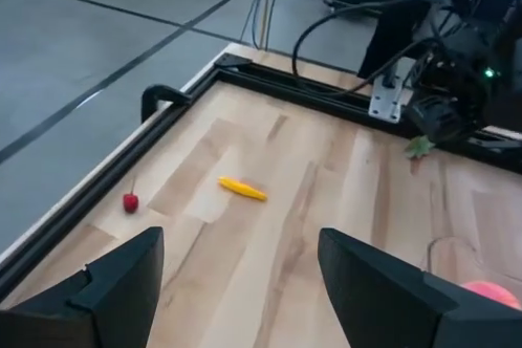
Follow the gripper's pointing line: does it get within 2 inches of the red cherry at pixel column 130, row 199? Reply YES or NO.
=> NO
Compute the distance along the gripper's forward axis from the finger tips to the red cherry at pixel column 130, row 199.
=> 276 millimeters more.
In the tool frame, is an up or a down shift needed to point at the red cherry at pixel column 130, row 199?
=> Move the gripper down.
